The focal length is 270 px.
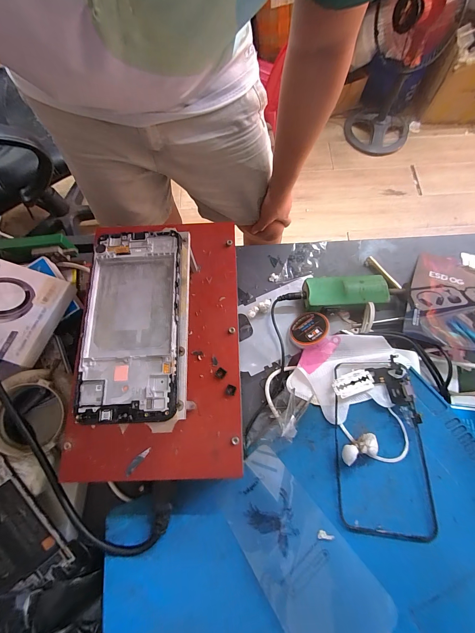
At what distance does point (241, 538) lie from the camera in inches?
9.83

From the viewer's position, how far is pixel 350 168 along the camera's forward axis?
1436mm

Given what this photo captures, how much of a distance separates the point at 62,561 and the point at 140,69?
47.0 centimetres

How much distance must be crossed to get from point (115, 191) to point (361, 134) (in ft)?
4.94

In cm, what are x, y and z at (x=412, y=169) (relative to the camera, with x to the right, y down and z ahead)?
(90.4, -76.0, 140.9)

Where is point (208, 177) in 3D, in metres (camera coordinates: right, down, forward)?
(-0.058, -0.279, 0.548)

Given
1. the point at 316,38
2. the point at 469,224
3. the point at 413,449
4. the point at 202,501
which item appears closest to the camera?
the point at 413,449

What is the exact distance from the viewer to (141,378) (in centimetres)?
20.3

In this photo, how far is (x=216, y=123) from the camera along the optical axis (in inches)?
18.07

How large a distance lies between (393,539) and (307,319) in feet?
0.71

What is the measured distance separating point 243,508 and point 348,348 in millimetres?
195

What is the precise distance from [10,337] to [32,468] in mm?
137

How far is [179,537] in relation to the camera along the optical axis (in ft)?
0.83

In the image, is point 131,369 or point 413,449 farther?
point 413,449

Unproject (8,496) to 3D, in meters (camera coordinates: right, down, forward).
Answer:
(-0.215, 0.169, 0.256)

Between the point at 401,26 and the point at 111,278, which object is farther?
the point at 401,26

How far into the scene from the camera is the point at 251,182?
0.58m

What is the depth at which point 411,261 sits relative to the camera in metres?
0.38

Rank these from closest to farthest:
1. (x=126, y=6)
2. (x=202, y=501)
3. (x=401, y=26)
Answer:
(x=126, y=6), (x=202, y=501), (x=401, y=26)

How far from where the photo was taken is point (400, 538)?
220 millimetres

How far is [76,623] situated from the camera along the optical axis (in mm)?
235

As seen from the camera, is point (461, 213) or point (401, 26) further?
point (461, 213)

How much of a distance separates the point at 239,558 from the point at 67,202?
1.43m
